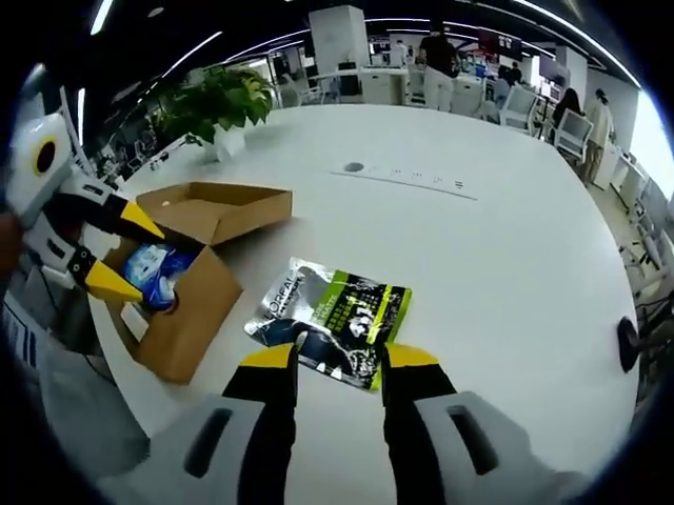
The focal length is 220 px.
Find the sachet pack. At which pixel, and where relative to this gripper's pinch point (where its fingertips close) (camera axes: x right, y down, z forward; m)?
[332, 319], offset (-0.018, 0.021, 0.104)

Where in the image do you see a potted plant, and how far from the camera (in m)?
(213,104), 0.440 m

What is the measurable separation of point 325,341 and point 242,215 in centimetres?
17.0

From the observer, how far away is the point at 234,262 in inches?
12.17

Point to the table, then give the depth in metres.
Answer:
(496, 264), 0.244 metres

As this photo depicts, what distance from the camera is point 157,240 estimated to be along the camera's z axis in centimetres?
32.4

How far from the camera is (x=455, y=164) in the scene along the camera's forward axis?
0.412 m

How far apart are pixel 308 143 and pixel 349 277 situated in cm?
45.0

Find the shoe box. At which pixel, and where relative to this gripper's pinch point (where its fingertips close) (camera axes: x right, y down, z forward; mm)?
[183, 279], offset (-167, -24, 56)

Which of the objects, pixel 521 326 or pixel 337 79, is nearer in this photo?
pixel 521 326

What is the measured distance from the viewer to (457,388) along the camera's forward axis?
6.40 inches

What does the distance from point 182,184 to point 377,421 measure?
554 mm

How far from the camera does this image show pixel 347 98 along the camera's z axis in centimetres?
387.8

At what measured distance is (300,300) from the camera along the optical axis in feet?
0.828

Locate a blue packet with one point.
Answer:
(156, 277)

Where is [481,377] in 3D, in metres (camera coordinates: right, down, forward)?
(0.146, 0.131, 0.163)

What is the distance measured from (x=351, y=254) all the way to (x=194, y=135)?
604 mm

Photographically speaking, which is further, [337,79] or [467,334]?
[337,79]

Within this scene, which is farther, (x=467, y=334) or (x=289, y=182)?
(x=289, y=182)

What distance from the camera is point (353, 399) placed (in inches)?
6.90

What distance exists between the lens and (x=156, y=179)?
2.313 feet

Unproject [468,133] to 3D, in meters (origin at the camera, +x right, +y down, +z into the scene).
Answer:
(0.403, -0.360, 0.535)
